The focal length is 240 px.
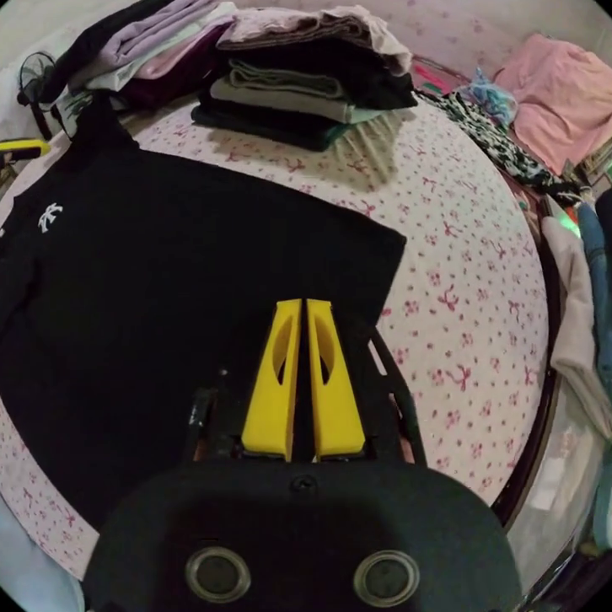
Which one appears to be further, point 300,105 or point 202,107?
point 202,107

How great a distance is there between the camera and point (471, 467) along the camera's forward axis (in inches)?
6.92

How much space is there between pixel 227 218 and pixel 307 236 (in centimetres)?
9.2

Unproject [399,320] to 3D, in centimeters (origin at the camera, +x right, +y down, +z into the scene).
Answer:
(9.4, 1.5, 22.5)

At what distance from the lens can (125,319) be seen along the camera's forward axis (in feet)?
0.639

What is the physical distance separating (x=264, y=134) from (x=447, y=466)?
0.488 m

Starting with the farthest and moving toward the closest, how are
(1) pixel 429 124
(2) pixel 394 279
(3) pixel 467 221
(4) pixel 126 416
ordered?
1. (1) pixel 429 124
2. (3) pixel 467 221
3. (2) pixel 394 279
4. (4) pixel 126 416

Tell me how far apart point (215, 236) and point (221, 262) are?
35 millimetres

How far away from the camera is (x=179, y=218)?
23.9cm

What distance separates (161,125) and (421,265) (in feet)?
1.722

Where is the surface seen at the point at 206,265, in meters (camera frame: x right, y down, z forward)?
(-0.099, -0.041, 0.221)

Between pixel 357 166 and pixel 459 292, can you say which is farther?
pixel 357 166

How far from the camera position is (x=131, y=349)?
7.32 inches

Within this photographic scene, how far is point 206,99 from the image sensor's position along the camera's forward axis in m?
0.282

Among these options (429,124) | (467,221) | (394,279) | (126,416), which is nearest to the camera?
(126,416)

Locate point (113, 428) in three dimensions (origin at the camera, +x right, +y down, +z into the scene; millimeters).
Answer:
(-181, 117, 158)

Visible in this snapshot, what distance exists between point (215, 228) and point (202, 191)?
0.220 feet

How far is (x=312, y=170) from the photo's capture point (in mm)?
290

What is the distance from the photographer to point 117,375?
17.6cm

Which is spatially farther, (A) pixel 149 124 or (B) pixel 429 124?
(B) pixel 429 124

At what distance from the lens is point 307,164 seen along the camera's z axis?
29.4 cm

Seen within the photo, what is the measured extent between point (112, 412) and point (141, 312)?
0.104 metres

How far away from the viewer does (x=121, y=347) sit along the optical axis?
18.5cm
